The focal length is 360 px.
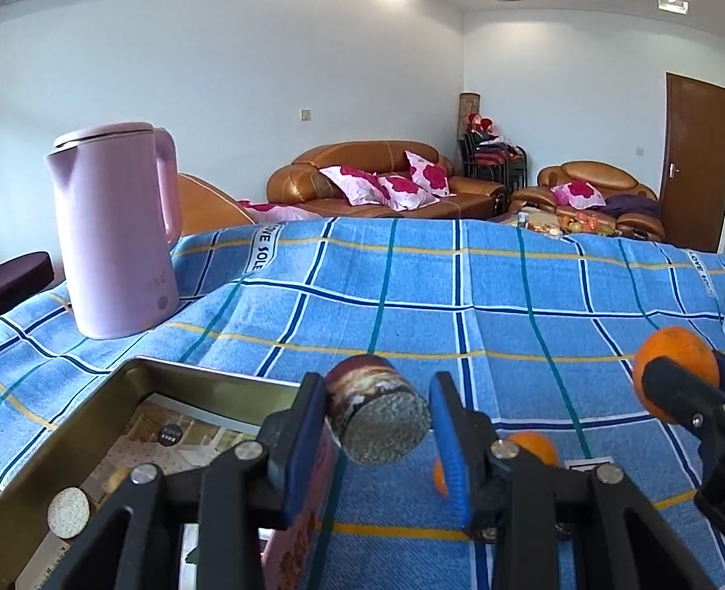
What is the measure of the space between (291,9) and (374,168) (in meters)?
1.507

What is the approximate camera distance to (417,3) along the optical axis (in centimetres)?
292.1

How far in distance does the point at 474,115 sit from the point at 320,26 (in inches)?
85.28

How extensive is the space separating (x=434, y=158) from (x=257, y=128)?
72.08 inches

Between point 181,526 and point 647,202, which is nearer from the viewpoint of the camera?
point 181,526

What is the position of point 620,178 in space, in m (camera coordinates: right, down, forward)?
(2.629, -1.191, 2.807)

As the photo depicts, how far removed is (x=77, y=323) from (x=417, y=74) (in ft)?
12.727

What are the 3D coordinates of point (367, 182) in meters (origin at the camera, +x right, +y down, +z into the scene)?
(0.027, -0.738, 2.259)

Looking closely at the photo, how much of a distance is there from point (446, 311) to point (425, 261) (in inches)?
2.89

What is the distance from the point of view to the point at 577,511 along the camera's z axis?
0.193 feet

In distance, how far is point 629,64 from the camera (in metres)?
2.479

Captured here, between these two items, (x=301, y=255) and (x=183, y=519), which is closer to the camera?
(x=183, y=519)

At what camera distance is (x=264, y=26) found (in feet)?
6.477

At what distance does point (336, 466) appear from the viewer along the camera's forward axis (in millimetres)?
189

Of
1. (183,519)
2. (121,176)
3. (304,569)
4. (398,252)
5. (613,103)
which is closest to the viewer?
(183,519)

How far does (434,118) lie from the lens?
3629 mm

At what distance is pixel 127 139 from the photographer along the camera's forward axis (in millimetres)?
265

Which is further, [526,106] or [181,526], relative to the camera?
[526,106]

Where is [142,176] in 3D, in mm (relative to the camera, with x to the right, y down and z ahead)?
(-224, -119, 298)

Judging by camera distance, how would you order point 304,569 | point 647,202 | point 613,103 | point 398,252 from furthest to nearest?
point 613,103, point 647,202, point 398,252, point 304,569

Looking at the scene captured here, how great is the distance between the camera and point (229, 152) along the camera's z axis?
85.58 inches

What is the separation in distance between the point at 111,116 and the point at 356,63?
2.083 meters

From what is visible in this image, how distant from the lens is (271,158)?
7.946 ft
